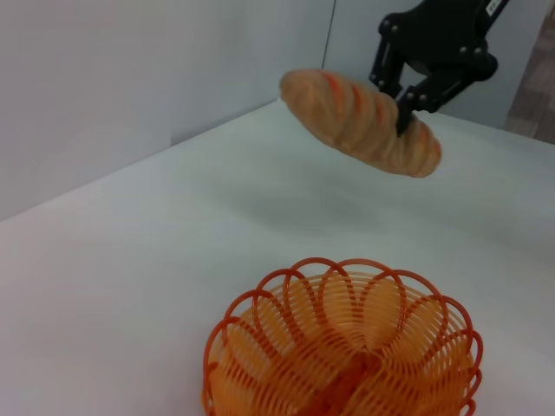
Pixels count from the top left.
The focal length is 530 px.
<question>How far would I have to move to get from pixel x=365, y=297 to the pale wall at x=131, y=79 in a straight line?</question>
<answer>I get 28.5 centimetres.</answer>
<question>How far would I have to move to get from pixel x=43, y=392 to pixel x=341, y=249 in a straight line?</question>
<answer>I get 24.3 centimetres.</answer>
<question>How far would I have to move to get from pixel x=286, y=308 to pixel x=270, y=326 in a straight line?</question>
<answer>I get 1.5 centimetres.</answer>
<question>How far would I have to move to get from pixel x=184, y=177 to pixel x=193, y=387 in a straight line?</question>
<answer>I get 25.3 centimetres.</answer>
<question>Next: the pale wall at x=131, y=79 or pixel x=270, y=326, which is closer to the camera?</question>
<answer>I'd say pixel x=270, y=326.</answer>
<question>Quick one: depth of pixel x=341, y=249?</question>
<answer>43.5 centimetres.</answer>
